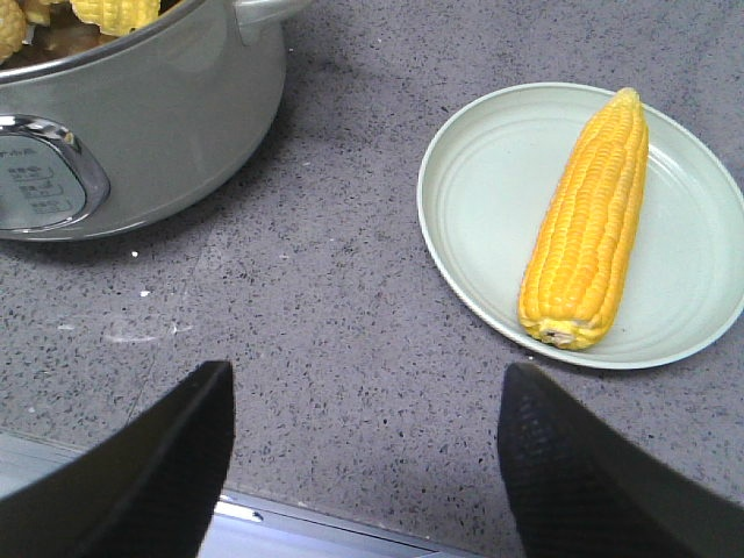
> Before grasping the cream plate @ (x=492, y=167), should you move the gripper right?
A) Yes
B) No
A) Yes
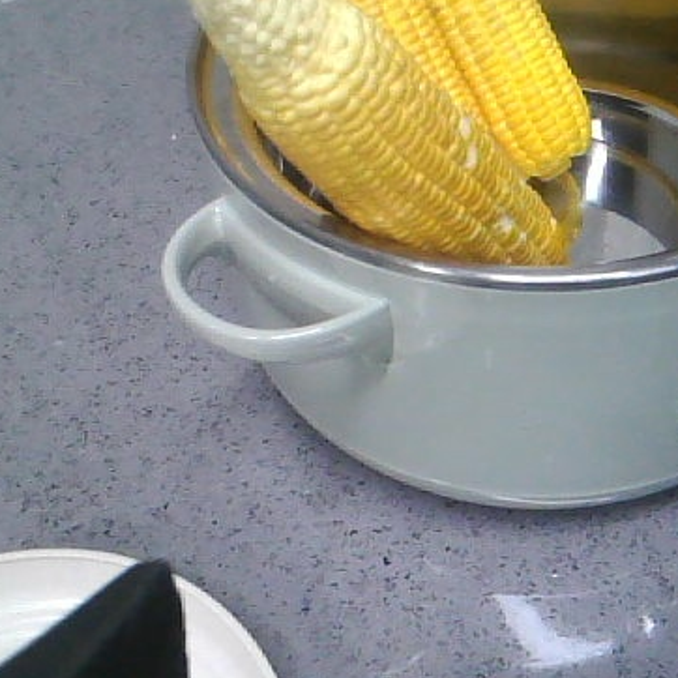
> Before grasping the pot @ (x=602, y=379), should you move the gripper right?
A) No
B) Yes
B) Yes
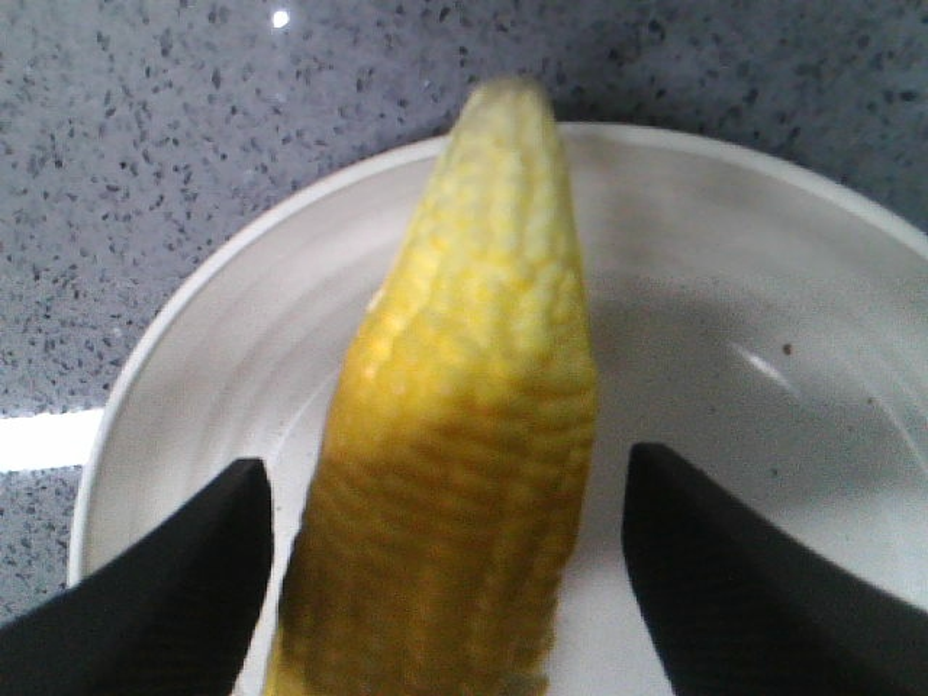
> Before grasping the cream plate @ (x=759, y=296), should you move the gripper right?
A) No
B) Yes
B) Yes
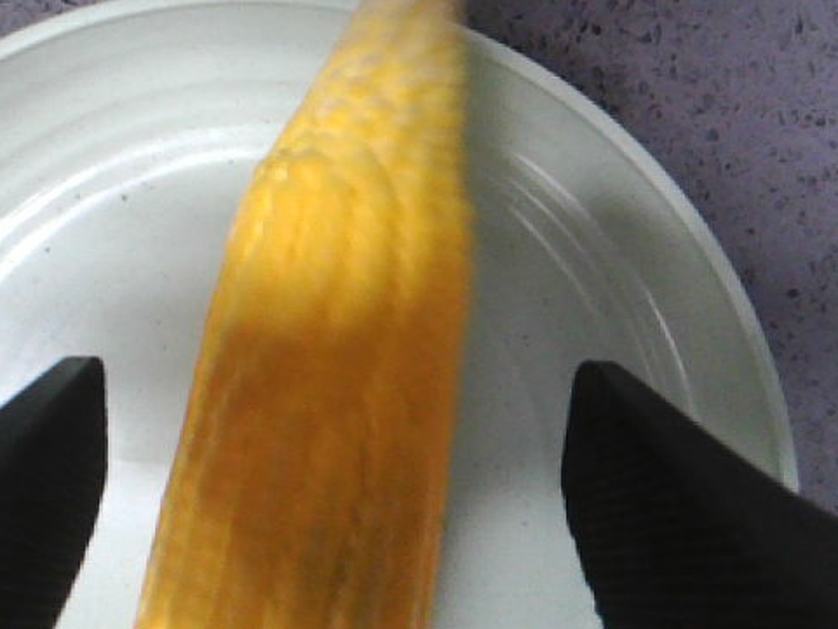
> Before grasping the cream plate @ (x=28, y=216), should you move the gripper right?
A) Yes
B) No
B) No
